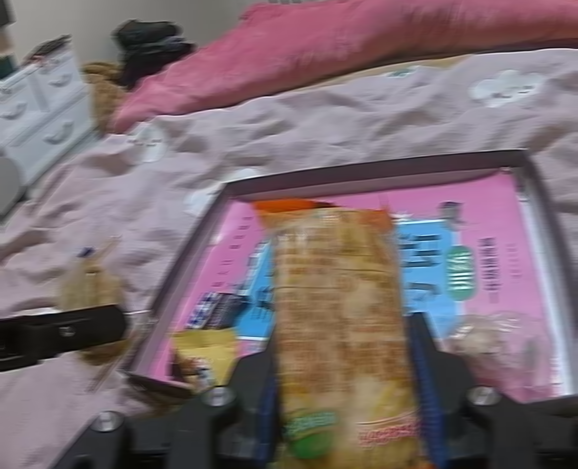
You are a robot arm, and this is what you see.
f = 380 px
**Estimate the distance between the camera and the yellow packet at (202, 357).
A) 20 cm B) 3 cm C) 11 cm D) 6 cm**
A

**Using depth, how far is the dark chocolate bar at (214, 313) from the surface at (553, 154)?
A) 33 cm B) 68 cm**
A

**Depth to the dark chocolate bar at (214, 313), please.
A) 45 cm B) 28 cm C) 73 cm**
B

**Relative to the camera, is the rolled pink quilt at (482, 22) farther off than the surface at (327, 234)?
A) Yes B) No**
A

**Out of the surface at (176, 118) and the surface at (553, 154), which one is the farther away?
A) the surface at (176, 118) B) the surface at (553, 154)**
A

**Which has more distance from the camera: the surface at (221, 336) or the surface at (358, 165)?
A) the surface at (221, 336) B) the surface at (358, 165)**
B

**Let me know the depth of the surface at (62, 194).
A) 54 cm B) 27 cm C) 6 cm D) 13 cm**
A

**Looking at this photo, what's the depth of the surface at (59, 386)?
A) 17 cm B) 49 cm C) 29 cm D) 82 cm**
C

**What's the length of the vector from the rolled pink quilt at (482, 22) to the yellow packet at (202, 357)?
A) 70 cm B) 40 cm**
A

